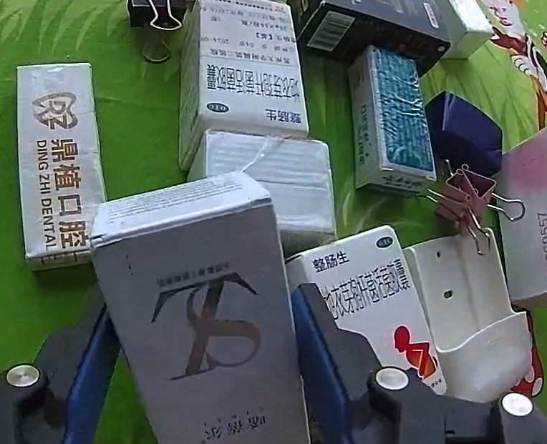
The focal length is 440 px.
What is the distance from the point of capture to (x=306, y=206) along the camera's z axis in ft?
0.475

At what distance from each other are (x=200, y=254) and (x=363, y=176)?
4.61 inches

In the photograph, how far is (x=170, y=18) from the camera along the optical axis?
0.571 ft

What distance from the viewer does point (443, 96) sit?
0.224 metres

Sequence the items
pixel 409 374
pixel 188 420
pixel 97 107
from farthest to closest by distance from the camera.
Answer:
pixel 97 107 → pixel 188 420 → pixel 409 374

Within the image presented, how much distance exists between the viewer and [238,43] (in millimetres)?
158

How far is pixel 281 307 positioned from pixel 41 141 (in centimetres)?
10.2

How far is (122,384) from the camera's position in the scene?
14.1 cm

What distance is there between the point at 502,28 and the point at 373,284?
33.3 cm

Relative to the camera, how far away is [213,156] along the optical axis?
0.137m

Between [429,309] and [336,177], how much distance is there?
0.254 ft

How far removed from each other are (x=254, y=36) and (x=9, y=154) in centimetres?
10.7

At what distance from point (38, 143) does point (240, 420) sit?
0.114 meters

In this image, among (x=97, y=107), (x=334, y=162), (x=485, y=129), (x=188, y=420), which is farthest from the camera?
(x=485, y=129)

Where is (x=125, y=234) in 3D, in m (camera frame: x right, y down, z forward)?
(-0.032, 0.003, 0.092)

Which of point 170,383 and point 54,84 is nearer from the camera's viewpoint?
point 170,383

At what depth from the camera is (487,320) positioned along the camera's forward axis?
0.207 m

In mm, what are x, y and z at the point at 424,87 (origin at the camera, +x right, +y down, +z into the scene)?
(96, -80, 254)

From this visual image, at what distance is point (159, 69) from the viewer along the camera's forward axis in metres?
0.186

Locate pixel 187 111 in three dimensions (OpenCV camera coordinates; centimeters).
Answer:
(-3.3, -4.3, 16.5)

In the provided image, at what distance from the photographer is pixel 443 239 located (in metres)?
0.216

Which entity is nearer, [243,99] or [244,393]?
[244,393]

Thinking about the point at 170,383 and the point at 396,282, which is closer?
the point at 170,383
